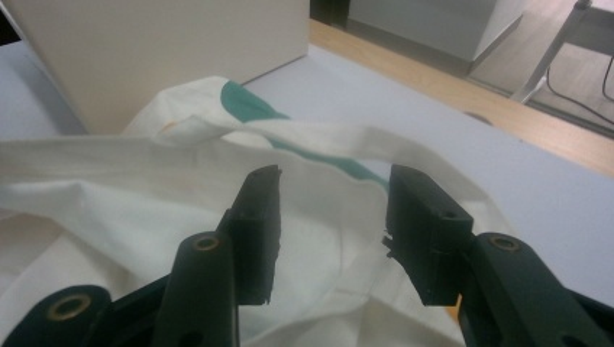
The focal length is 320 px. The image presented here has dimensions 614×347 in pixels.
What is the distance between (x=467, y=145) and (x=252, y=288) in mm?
301

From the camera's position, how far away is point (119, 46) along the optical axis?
0.850 feet

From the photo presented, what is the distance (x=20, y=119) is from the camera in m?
0.334

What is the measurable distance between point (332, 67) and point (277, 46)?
0.252ft

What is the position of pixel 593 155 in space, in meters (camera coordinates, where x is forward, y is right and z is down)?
(0.335, 0.307, -0.019)

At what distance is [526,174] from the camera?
0.949ft

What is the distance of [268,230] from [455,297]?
4.8cm

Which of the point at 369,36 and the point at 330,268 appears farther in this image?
the point at 369,36

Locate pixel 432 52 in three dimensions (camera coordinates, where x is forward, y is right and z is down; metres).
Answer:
(1.655, 0.664, -0.636)

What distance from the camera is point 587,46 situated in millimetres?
1254

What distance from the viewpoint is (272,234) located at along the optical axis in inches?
3.34

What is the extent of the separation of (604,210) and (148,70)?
0.415m

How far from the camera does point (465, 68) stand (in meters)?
1.584

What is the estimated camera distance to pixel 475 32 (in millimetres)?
1467

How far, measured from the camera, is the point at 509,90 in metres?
1.486

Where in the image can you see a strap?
(304, 140)

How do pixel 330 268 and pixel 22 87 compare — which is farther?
pixel 22 87
